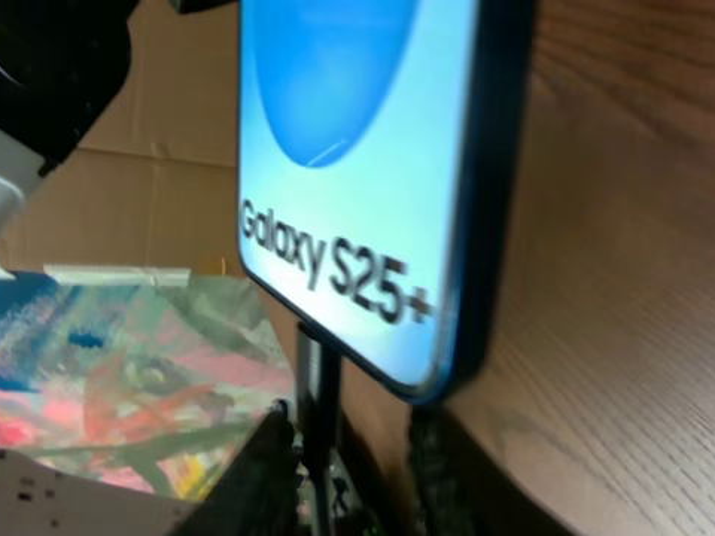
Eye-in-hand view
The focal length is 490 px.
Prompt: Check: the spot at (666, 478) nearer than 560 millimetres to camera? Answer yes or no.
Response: Yes.

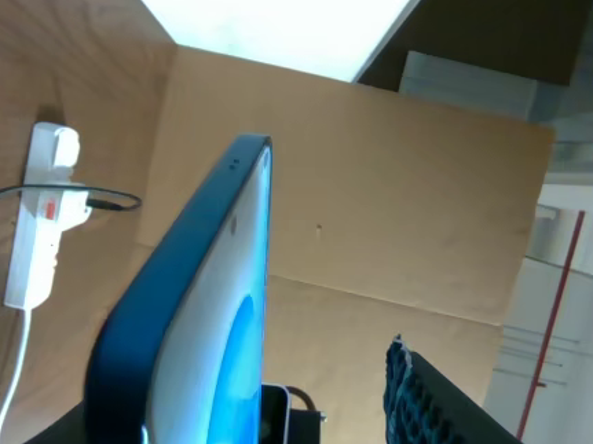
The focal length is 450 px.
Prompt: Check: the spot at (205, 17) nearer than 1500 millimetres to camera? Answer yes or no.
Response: Yes.

